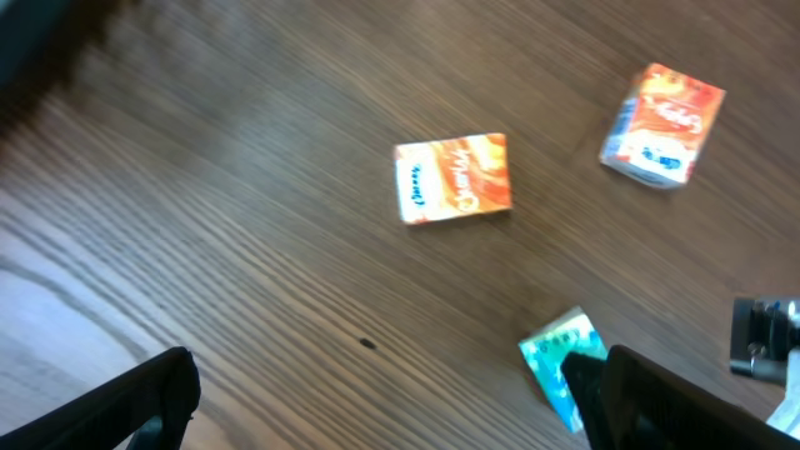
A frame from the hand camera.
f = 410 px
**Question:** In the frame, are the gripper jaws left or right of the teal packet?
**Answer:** Left.

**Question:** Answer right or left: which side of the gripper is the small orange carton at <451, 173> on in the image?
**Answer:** Right.

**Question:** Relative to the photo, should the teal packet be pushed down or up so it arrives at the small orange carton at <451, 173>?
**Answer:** Up.

